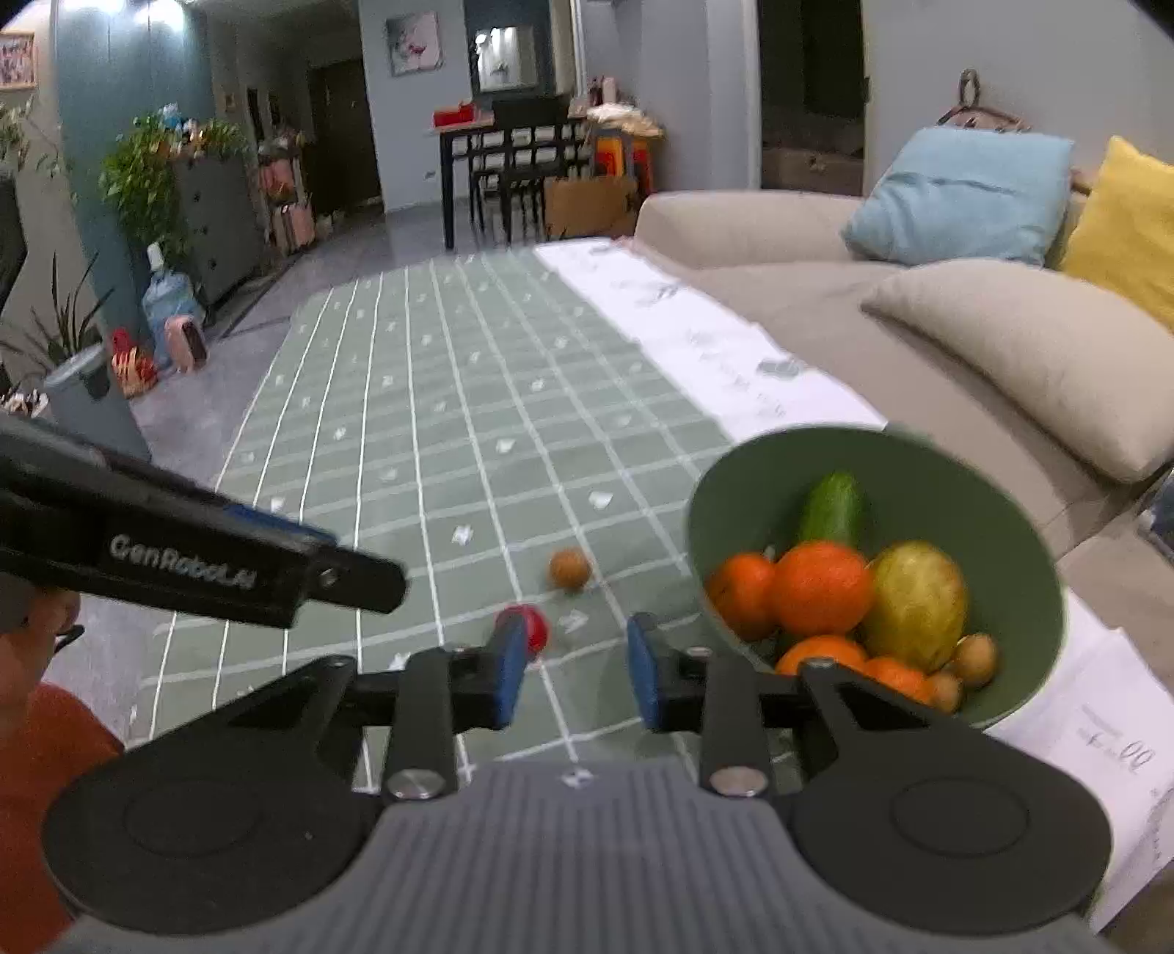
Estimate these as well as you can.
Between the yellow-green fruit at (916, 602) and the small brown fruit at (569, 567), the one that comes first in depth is the yellow-green fruit.
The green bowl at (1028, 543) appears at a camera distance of 21 cm.
